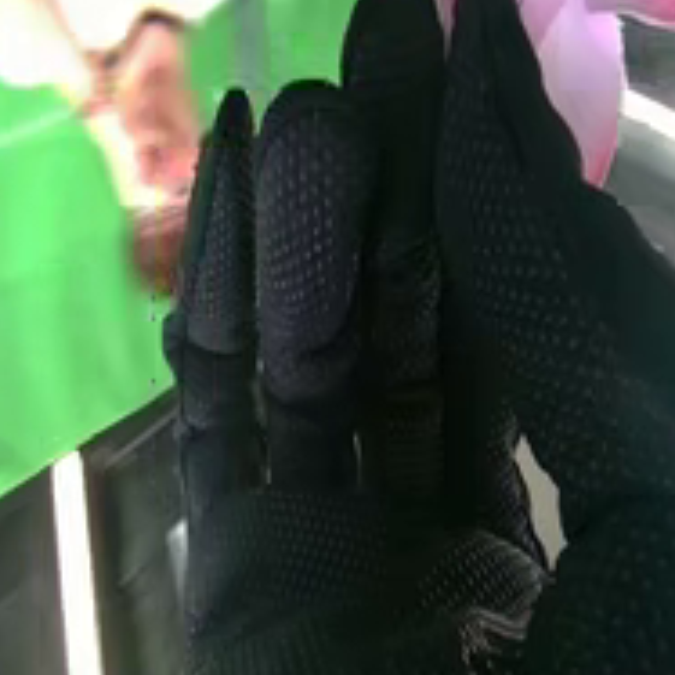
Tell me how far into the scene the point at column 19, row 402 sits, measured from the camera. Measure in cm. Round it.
112

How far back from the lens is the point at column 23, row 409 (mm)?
1133

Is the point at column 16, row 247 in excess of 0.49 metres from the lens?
Yes

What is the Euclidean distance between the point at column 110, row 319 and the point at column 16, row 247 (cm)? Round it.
26

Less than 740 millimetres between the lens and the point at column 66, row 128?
No

